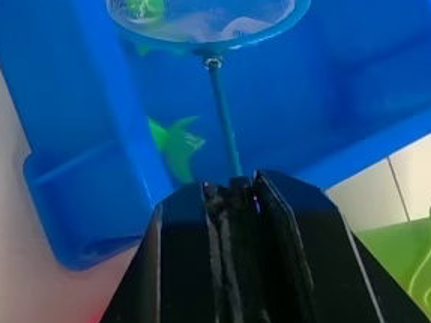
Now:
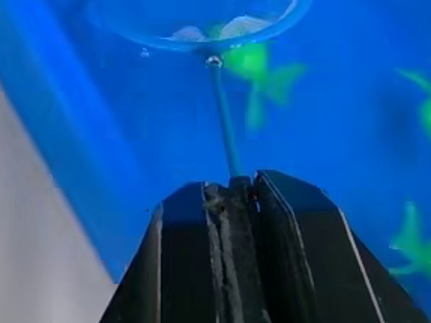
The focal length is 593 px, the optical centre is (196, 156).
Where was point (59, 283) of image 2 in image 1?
out of view
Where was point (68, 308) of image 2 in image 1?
out of view
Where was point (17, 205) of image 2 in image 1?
out of view
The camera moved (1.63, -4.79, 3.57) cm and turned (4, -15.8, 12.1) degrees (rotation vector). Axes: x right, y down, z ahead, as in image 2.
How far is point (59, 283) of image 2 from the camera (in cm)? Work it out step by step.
Same point in image 1: out of view, so can't triangulate
Estimated depth ≈ 20.1 cm
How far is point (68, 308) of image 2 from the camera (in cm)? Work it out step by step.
Same point in image 1: out of view, so can't triangulate
Estimated depth ≈ 19.9 cm
